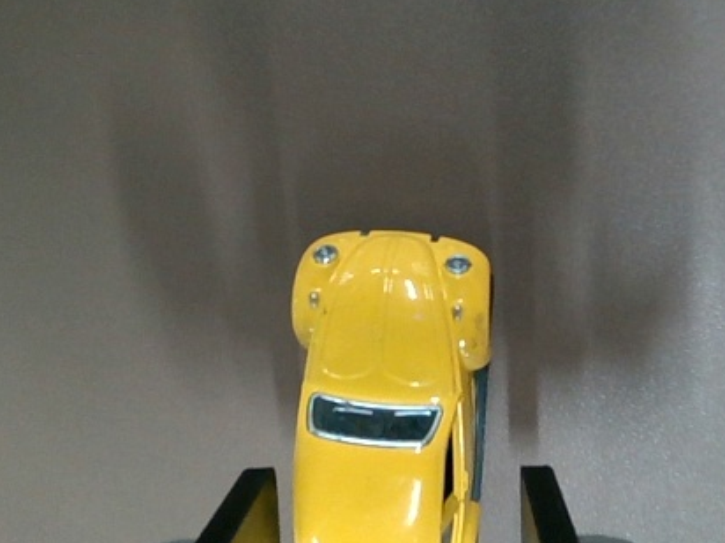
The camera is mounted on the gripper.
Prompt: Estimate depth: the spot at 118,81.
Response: 181 mm

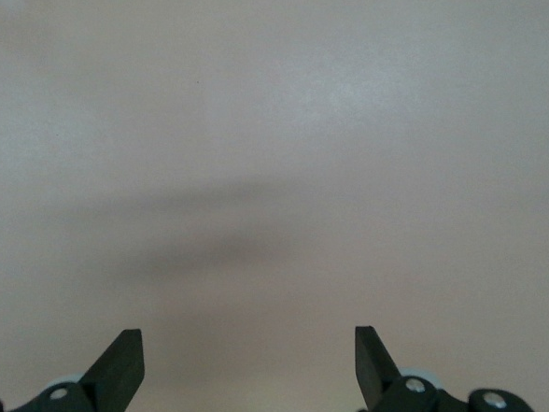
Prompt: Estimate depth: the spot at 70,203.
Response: 611 mm

